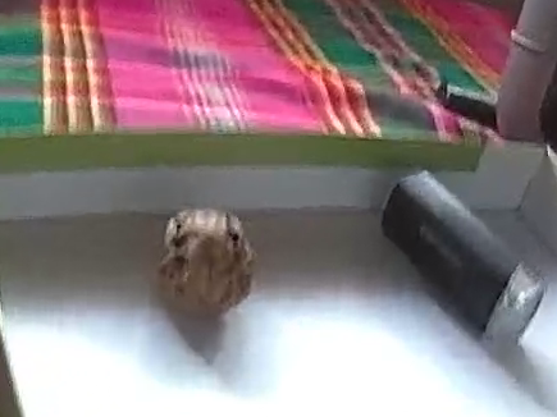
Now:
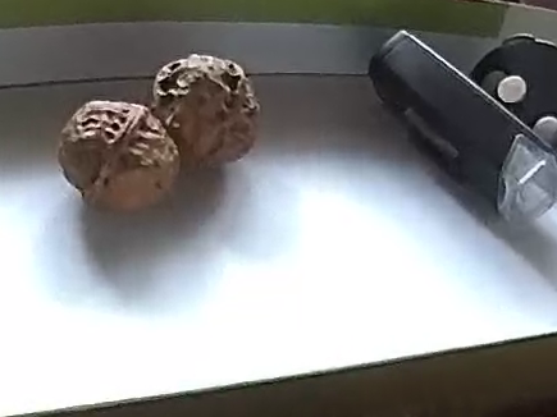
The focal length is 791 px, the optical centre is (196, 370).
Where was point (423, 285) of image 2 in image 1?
[406, 410]
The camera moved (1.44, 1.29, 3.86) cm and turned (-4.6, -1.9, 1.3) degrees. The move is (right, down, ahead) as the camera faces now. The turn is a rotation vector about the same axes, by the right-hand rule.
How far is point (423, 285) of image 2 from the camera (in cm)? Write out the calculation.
Match in image 1: (406, 410)
Lens distortion: too large to triangulate
Depth by eye ≈ 18.8 cm
